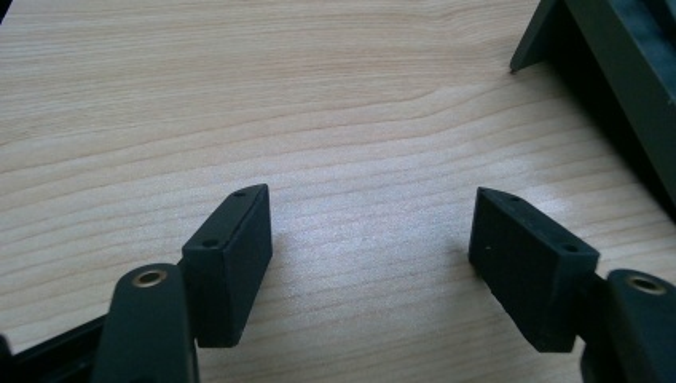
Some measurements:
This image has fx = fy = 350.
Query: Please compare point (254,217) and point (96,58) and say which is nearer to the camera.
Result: Point (254,217).
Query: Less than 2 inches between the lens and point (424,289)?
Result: No.
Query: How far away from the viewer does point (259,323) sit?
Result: 3.9 inches.
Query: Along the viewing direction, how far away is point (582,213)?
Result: 4.6 inches.
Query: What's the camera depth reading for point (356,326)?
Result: 3.9 inches.
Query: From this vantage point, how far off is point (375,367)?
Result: 3.7 inches.
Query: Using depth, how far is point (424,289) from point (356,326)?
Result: 0.9 inches.
